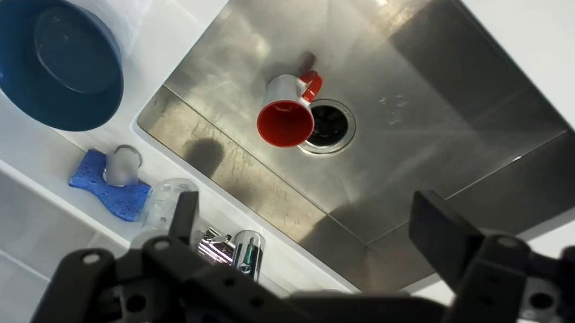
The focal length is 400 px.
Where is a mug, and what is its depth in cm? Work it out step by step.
Position in the image: (286, 118)
Opposite edges: (281, 147), (294, 76)
Size in the image = √((294 − 281)² + (147 − 76)²) = 72 px
True size ≈ 12.6 cm
Depth = focal length × true size ÷ size in the image = 400 × 12.6 ÷ 72 = 70.0 cm
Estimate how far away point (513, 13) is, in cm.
43.0
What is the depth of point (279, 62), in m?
0.68
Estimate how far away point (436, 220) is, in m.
0.14
